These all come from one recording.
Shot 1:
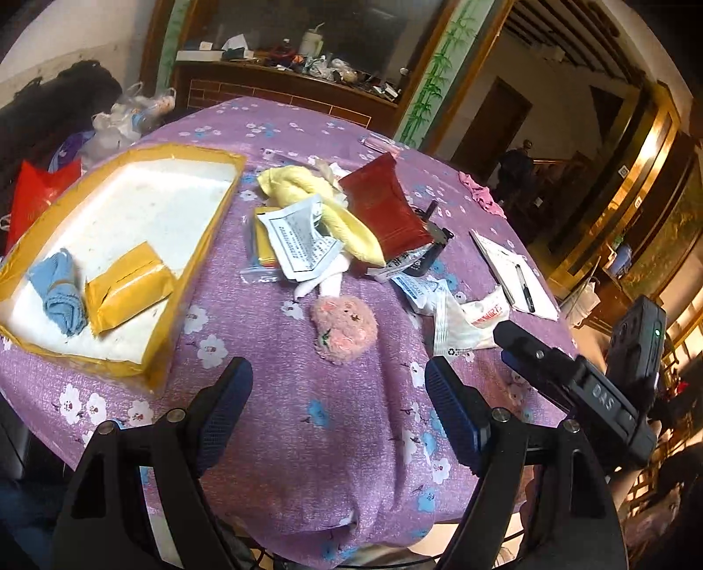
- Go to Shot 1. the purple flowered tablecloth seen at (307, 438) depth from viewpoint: 16 cm
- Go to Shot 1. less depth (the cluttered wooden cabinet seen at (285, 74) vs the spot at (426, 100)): the cluttered wooden cabinet seen at (285, 74)
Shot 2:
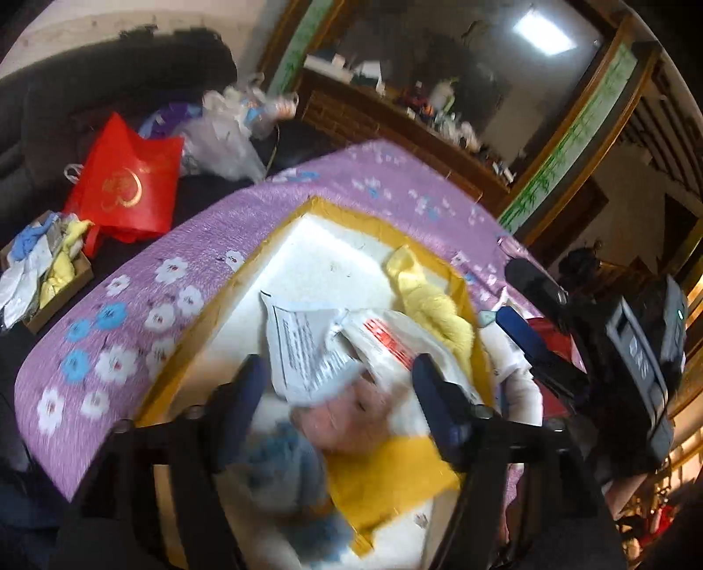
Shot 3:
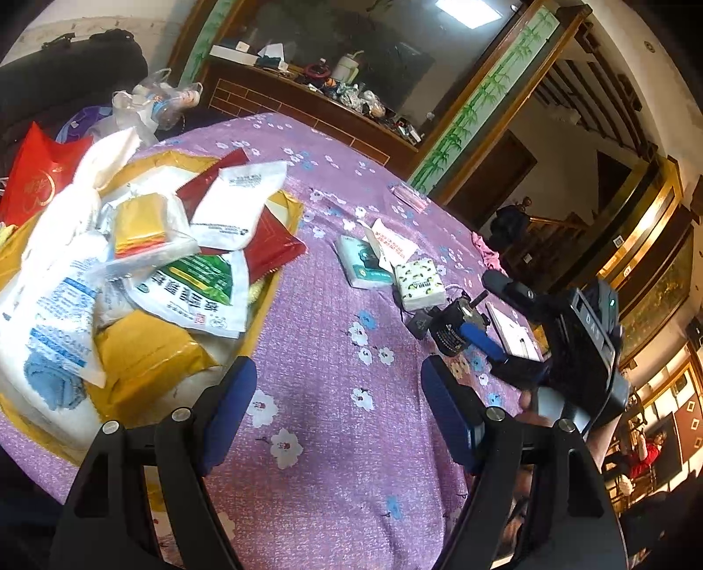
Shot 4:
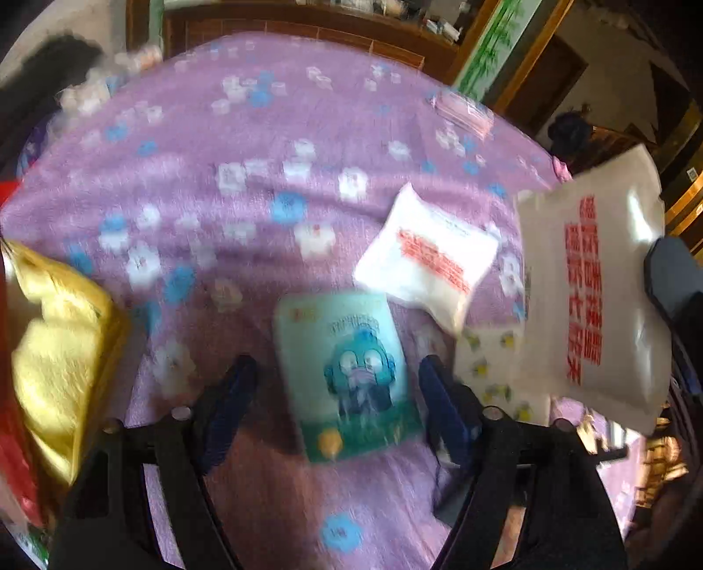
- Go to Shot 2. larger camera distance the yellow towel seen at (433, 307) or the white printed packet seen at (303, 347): the yellow towel
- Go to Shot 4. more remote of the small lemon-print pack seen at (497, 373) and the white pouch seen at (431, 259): the white pouch
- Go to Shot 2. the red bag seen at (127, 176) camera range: 41 cm
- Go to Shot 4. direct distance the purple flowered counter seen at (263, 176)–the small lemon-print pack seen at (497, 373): 17 cm
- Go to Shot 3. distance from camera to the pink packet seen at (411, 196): 66 cm
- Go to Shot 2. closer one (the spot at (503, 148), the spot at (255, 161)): the spot at (255, 161)
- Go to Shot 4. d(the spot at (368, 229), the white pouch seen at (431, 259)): 4 cm
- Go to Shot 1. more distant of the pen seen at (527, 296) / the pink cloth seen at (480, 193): the pink cloth
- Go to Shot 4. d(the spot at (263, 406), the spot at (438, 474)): 10 cm
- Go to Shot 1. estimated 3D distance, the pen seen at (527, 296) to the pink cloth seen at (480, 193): 46 cm
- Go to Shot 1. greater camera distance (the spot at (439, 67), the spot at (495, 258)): the spot at (439, 67)
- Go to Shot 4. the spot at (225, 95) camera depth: 22 cm
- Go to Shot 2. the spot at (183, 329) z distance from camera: 15 cm
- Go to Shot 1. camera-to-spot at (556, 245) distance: 172 cm
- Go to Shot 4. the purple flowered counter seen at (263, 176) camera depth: 15 cm
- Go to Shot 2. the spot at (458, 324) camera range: 21 cm
